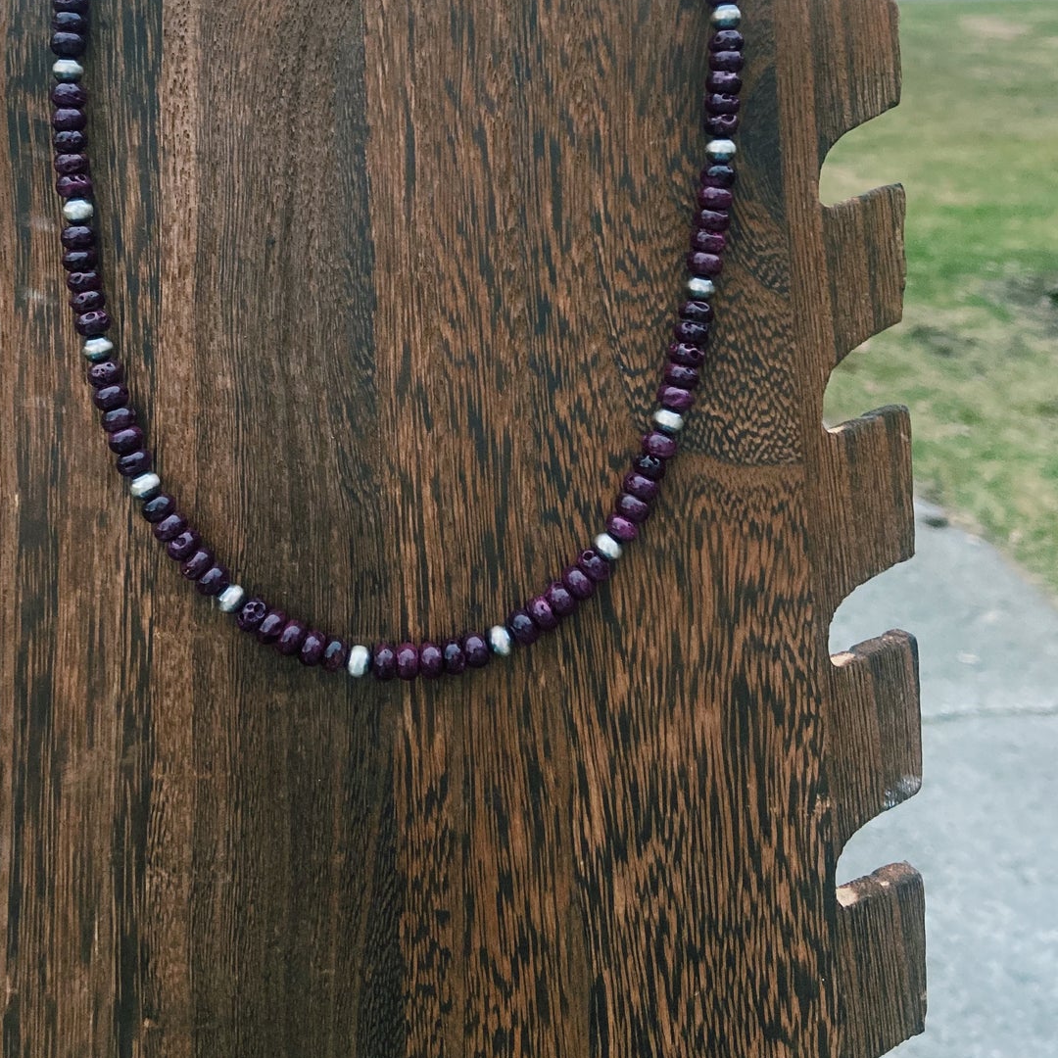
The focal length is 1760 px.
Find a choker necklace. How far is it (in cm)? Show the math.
Location: (124, 411)
Edges: (62, 235), (691, 394)
Span in pixels = √((691 - 62)² + (394 - 235)²) = 649 px
Physical span ≈ 12.1 cm
Distance = focal length · physical span / span in pixels = 1760 · 12.1 / 649 = 32.8 cm
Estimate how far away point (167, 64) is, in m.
0.330
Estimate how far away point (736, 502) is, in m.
0.334
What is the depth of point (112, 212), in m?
0.332
